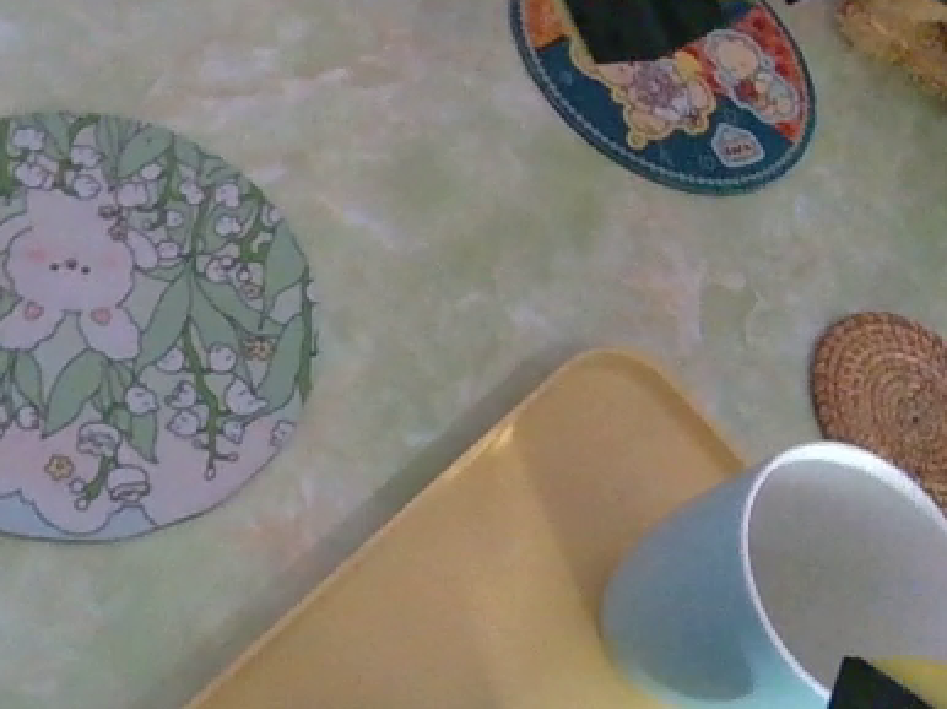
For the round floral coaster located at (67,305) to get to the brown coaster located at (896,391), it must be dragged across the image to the right.
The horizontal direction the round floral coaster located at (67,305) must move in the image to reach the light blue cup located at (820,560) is right.
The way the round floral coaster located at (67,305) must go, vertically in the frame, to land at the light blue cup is down.
